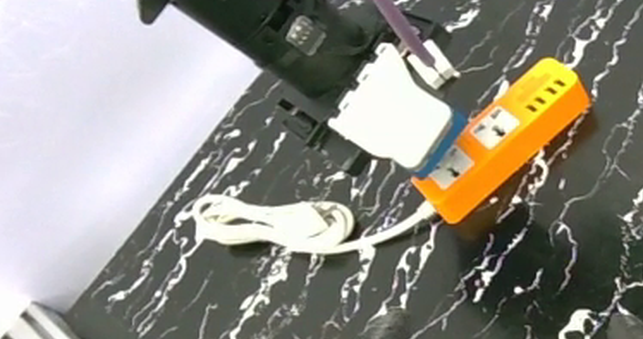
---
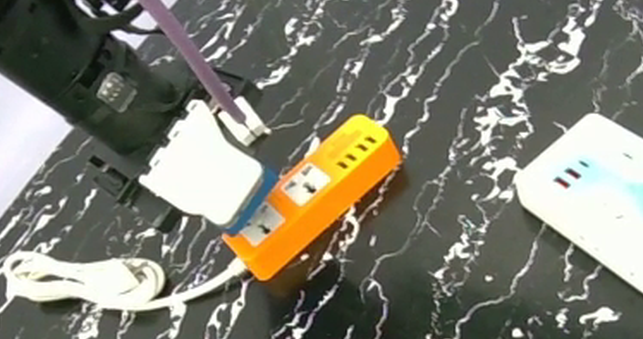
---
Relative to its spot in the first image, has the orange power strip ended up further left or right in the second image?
left
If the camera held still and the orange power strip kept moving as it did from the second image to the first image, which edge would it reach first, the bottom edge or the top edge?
the top edge
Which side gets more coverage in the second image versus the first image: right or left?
right
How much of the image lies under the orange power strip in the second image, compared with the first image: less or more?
less
